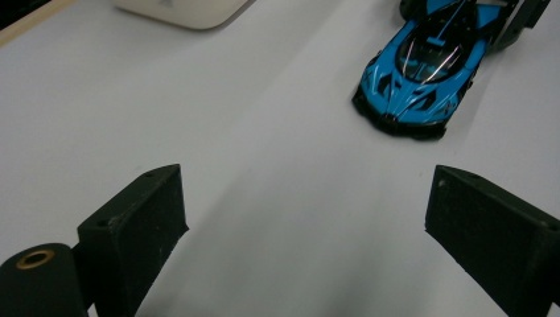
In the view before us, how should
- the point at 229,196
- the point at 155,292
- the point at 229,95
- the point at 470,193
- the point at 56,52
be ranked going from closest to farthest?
the point at 470,193, the point at 155,292, the point at 229,196, the point at 229,95, the point at 56,52

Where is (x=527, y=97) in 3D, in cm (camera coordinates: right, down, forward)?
(18.1, -4.5, 20.8)

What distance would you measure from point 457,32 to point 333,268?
19.0 centimetres

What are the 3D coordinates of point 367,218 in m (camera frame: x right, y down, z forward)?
(0.052, 0.036, 0.171)

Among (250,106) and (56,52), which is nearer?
(250,106)

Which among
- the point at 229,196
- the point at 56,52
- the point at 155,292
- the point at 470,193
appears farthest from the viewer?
the point at 56,52

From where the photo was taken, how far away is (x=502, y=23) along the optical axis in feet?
0.70

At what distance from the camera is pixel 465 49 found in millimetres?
202

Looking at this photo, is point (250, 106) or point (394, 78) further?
point (250, 106)

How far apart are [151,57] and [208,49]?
5.6 cm

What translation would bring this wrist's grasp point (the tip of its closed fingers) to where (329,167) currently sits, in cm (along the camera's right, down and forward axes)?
(2.3, -0.2, 7.8)

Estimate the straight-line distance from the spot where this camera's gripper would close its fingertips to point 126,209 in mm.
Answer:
65

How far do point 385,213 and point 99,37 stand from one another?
327 mm

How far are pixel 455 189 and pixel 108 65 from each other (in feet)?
1.00

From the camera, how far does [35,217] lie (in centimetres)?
19.3

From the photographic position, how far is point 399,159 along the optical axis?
0.623 ft

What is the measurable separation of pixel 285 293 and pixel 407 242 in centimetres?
7.4

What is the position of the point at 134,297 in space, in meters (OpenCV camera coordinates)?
(-0.035, 0.033, 0.068)

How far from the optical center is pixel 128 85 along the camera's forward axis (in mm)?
256

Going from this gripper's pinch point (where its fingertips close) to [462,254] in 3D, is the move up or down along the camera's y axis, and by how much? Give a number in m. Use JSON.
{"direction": "down", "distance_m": 0.020}

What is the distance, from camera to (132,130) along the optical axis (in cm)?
22.7

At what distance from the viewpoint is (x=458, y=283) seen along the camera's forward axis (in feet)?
0.48

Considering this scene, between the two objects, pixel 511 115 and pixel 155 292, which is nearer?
pixel 155 292

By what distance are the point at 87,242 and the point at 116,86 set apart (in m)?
0.24

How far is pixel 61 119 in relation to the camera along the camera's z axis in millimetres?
241

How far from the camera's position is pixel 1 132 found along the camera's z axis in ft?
0.78

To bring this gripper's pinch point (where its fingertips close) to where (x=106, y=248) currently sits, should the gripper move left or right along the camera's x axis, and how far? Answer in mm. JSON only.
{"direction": "left", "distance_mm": 47}
